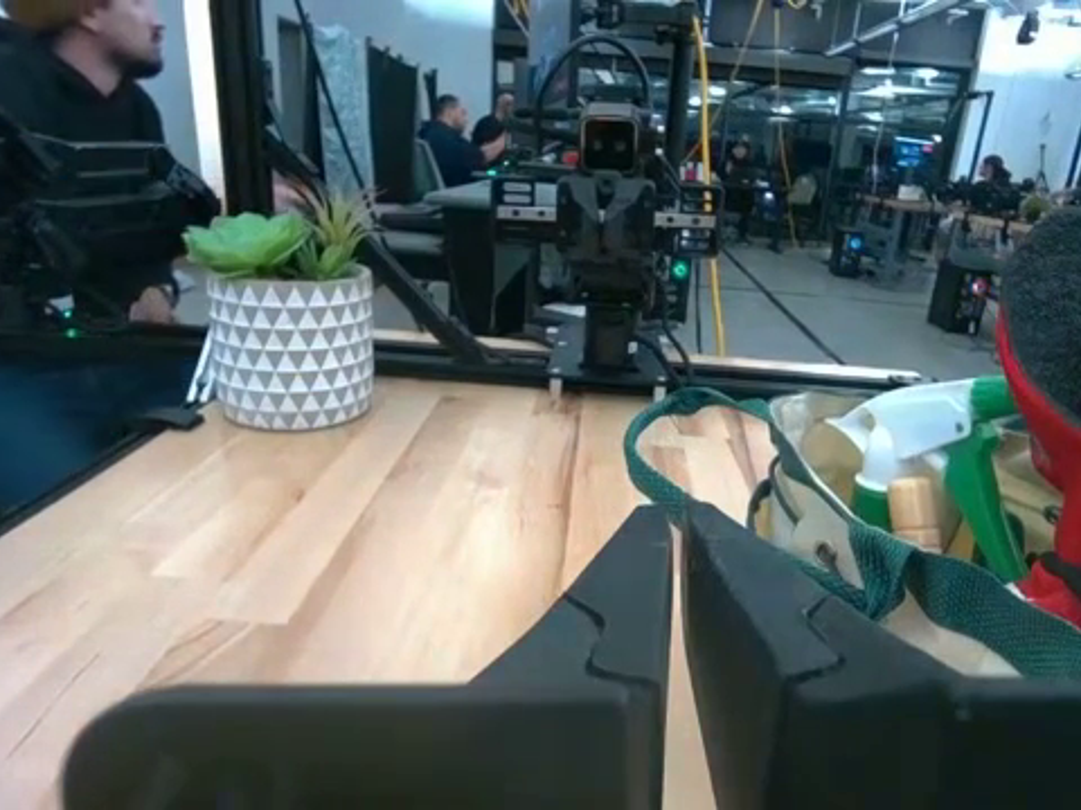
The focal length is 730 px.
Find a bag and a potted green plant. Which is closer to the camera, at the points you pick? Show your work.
Bag: pixel (965, 619), depth ≈ 19.6 cm
Potted green plant: pixel (289, 282), depth ≈ 56.5 cm
Comparison: 19.6 < 56.5
Closer to the camera: bag
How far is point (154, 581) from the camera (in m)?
0.40
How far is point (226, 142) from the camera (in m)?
0.68
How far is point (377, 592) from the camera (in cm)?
40.6
